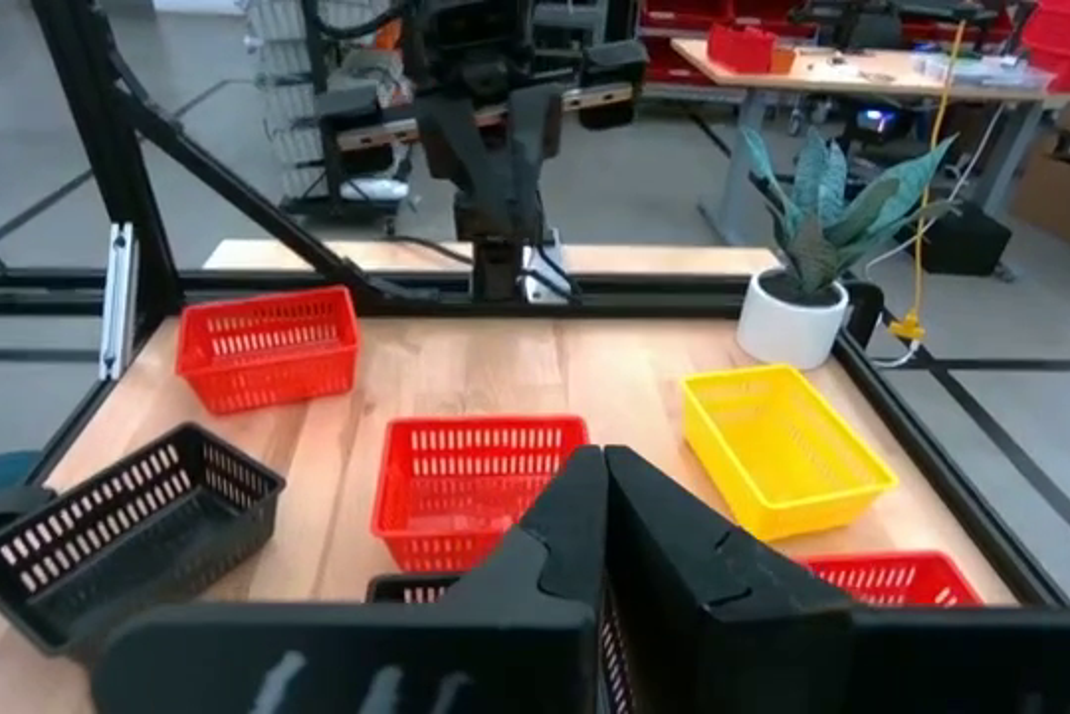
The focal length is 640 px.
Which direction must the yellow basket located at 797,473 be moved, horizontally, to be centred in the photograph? Left.
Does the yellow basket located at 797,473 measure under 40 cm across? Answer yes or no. Yes.
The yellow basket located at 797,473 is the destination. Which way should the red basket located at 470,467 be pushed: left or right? Right.
